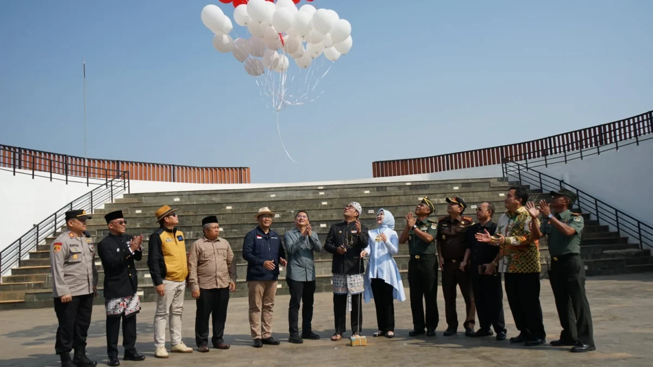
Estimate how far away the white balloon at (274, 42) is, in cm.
936.7
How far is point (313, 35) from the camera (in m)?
9.45
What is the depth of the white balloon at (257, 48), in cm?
961.7
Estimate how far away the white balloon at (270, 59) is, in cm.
980.5
